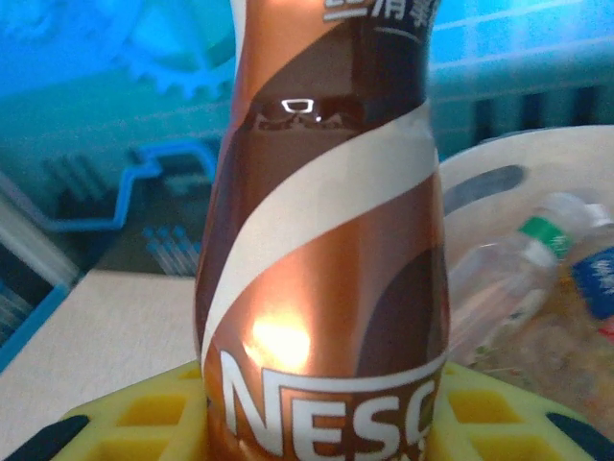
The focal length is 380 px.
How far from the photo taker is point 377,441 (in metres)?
0.057

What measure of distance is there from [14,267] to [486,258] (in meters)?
0.932

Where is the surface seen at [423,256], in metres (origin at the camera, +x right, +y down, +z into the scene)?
(0.018, 0.004, 0.060)

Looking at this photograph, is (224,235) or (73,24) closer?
(224,235)

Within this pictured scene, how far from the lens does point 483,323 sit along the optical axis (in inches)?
10.44

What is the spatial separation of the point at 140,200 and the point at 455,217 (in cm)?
51.2

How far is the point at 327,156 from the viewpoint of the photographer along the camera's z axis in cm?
5.7

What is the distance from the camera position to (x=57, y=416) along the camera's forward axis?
0.602m

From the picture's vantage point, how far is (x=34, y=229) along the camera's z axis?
806 mm

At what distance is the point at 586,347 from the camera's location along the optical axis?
0.291 metres

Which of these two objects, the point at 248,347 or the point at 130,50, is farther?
the point at 130,50

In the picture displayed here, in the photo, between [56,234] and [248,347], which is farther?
[56,234]

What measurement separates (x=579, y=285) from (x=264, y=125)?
1.111 ft

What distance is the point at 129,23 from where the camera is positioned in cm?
41.5

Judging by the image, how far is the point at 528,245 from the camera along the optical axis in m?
0.283

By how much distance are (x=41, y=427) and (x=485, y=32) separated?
2.644 feet

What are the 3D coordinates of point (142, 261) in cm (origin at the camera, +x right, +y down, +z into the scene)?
(-34.2, 5.6, 77.0)
